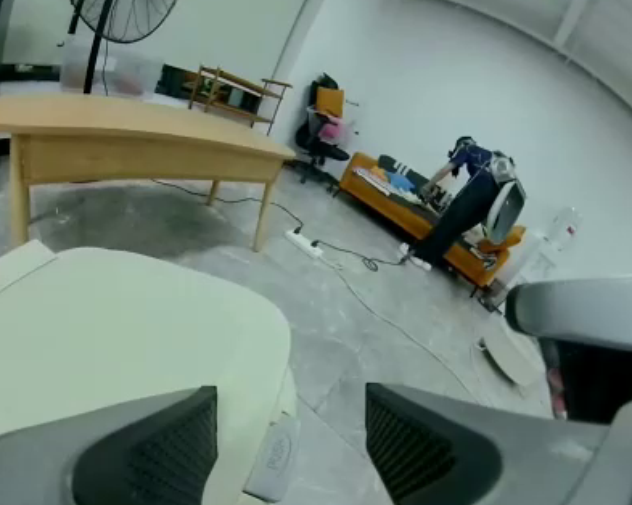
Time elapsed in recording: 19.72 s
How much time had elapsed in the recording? 19.72 s
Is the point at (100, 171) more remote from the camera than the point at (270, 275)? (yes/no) No
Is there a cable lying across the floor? Yes, a cable runs across the grey floor.
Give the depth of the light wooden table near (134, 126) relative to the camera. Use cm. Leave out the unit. 40.2
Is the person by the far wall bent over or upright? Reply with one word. Bent
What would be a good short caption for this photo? Person leaning over an orange couch
